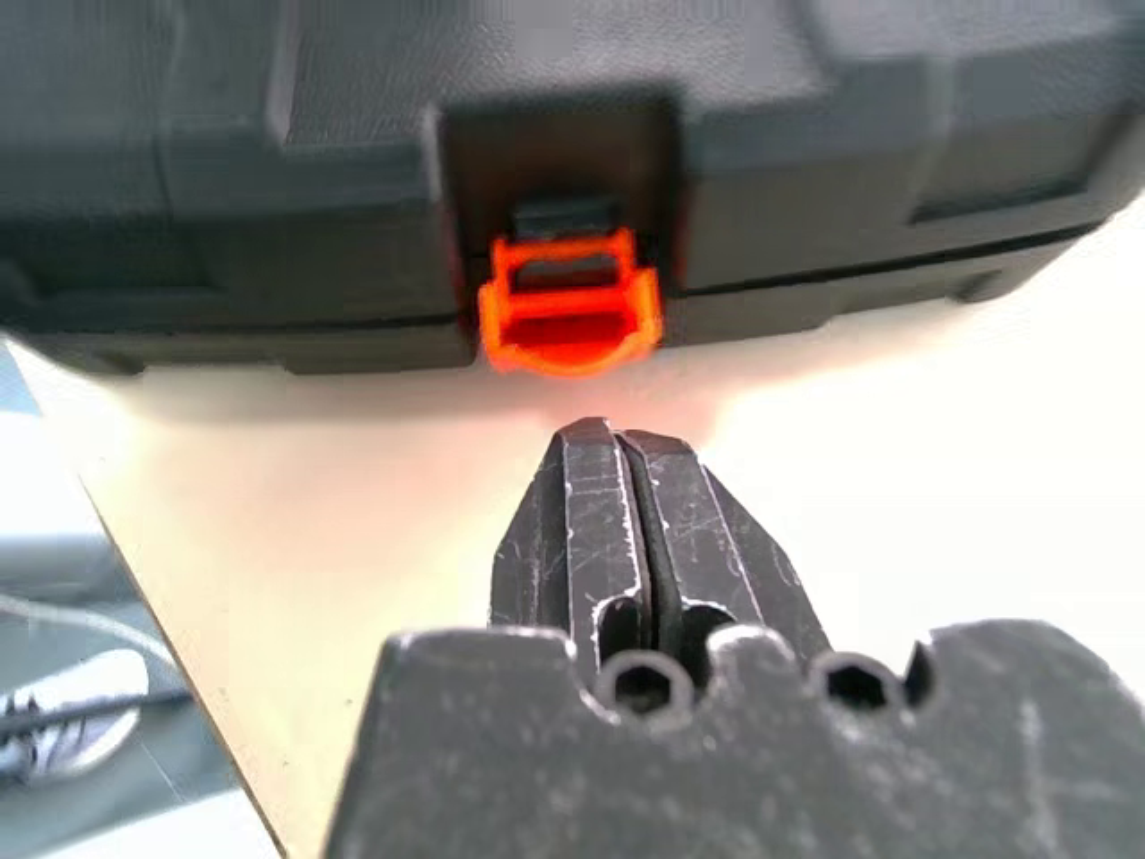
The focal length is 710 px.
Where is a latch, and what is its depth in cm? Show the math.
Location: (564, 308)
Endpoints: (562, 241), (576, 374)
Span in the image = sqrt((576 - 562)^2 + (374 - 241)^2) = 134 px
True span ≈ 2.1 cm
Distance from the camera = focal length * true span / span in the image = 710 * 2.1 / 134 = 11.1 cm
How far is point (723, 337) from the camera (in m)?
0.15
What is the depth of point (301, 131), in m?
0.10
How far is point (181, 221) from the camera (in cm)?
10.3
